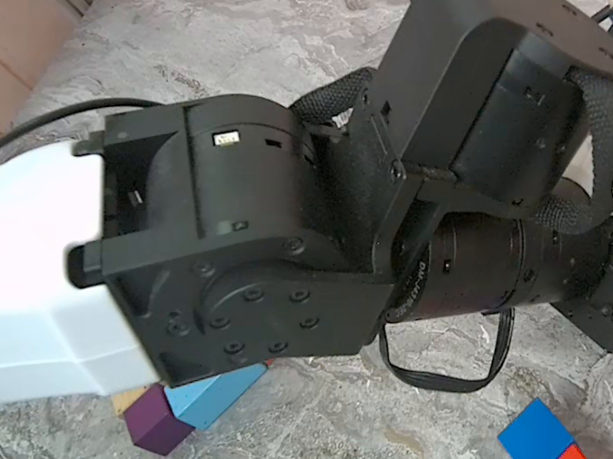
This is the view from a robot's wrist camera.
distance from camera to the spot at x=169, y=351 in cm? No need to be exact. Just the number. 20
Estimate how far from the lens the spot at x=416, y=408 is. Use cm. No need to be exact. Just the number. 37
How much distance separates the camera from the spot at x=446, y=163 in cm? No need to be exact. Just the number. 19
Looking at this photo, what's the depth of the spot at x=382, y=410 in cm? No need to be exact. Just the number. 39
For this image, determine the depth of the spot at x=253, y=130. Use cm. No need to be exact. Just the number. 21
